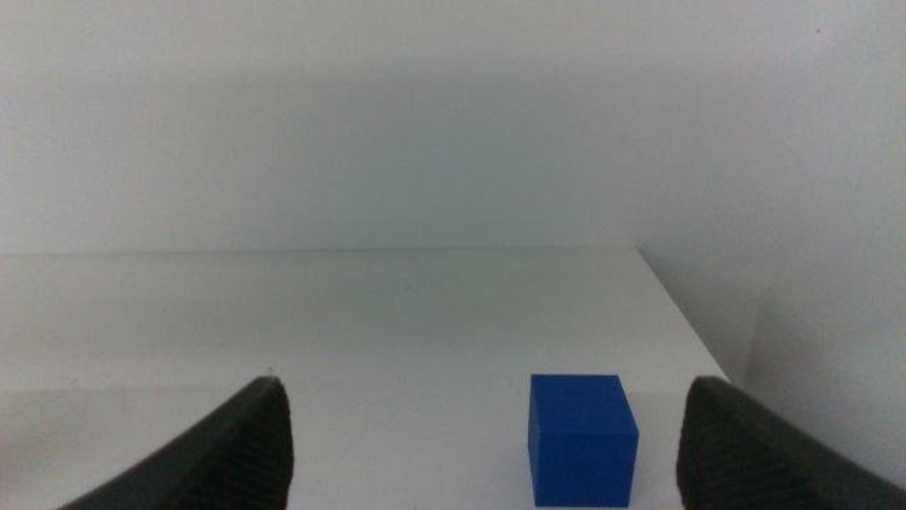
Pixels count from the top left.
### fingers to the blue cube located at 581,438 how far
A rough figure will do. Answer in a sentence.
The blue cube located at 581,438 is located 21 cm from the end effector's fingertips.

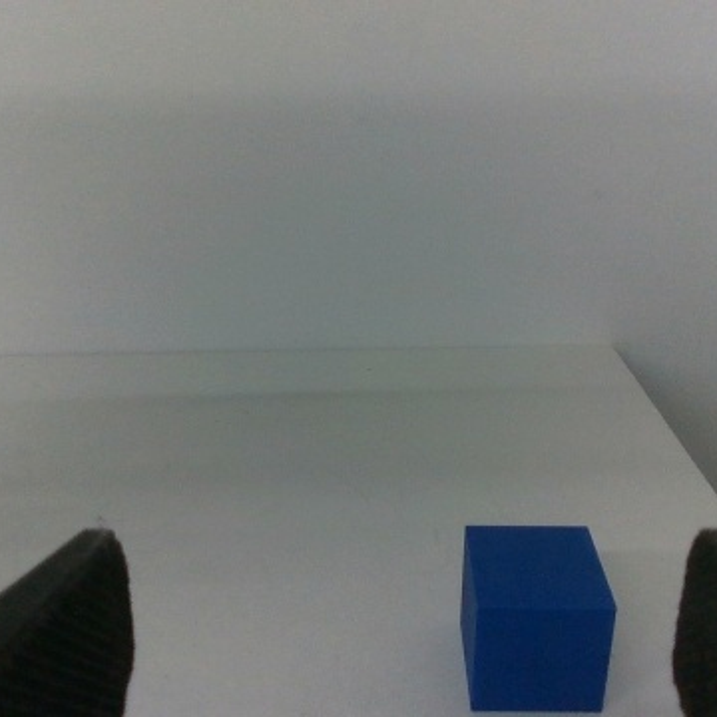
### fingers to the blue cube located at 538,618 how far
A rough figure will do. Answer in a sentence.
The blue cube located at 538,618 is located 21 cm from the end effector's fingertips.

